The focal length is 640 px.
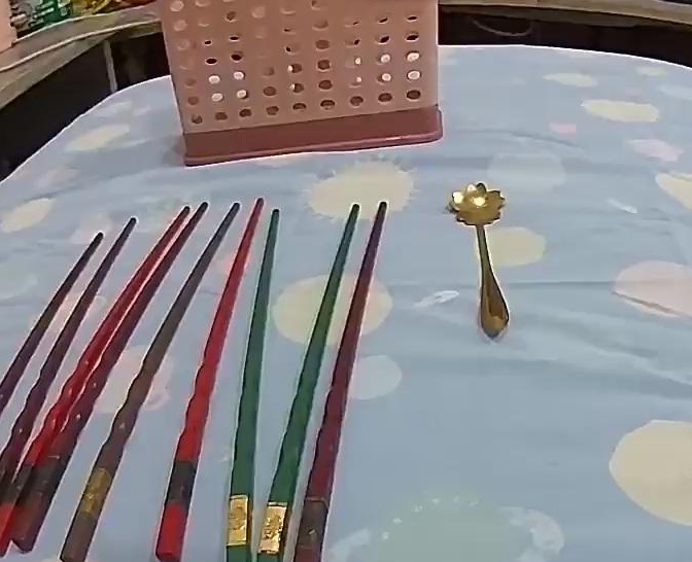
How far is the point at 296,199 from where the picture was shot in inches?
14.79

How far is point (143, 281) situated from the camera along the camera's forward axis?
329 mm

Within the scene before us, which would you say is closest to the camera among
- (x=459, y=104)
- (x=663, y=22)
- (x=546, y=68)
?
(x=459, y=104)

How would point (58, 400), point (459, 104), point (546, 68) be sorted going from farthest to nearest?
point (546, 68) → point (459, 104) → point (58, 400)

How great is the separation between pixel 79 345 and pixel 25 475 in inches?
3.18

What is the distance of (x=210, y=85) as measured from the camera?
1.376ft

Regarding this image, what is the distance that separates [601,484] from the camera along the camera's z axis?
0.186 m

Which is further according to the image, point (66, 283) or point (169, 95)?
point (169, 95)

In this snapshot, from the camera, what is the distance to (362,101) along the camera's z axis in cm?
41.6

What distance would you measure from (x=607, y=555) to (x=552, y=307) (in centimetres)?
12.3

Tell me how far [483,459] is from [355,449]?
44 mm

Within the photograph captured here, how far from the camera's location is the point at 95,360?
0.918 ft

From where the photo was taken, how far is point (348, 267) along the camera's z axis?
1.016ft

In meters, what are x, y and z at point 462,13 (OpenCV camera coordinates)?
(0.152, -0.406, 0.891)

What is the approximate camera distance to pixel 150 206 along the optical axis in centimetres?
40.3

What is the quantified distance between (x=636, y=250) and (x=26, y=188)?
0.459 meters

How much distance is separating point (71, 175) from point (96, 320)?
0.227 meters

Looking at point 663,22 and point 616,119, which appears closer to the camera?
point 616,119

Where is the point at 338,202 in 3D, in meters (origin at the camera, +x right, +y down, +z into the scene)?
(-0.005, -0.045, 0.366)

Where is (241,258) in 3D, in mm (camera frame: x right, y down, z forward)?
(-54, -12, 326)

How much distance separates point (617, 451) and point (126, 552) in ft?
0.561

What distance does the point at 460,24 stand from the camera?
90.5 cm

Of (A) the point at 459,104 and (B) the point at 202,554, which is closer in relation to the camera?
(B) the point at 202,554
